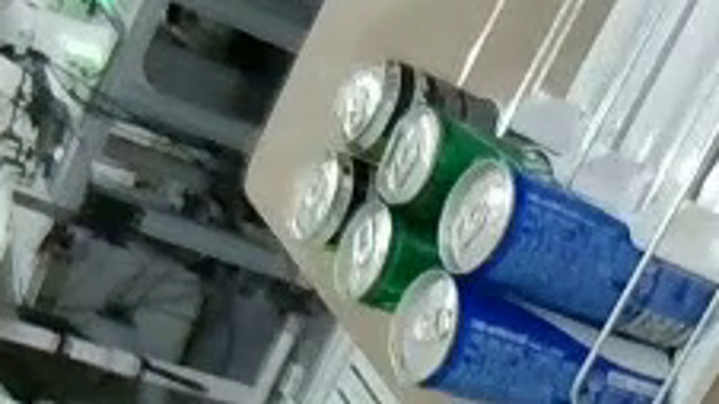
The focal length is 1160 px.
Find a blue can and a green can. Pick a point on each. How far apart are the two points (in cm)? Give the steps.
Blue can: at (520, 233), depth ≈ 47.9 cm
Green can: at (383, 249), depth ≈ 55.5 cm
Gap across the image ≈ 6.2 cm
Depth gap = 55.5 - 47.9 = 7.6 cm
Straight-line distance = √(gap across the image² + depth gap²) = √(6.2² + 7.6²) = 9.8 cm
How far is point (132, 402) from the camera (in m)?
3.25
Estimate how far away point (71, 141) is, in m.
2.55
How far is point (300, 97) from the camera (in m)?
1.08
